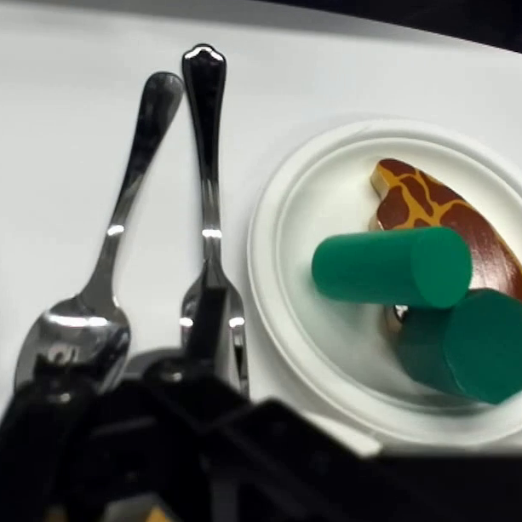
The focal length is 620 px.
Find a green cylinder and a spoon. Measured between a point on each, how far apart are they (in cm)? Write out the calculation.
Green cylinder: pixel (404, 266), depth ≈ 20.5 cm
Spoon: pixel (79, 334), depth ≈ 21.5 cm
Difference in the image plane ≈ 11.3 cm
Depth difference = 21.5 − 20.5 = 1.0 cm
Distance = √(difference in the image plane² + depth difference²) = √(11.3² + 1.0²) = 11.3 cm
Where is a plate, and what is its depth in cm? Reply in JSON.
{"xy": [318, 202], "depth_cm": 27.9}
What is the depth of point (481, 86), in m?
0.342
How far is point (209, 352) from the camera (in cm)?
12.5
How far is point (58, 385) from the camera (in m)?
0.107
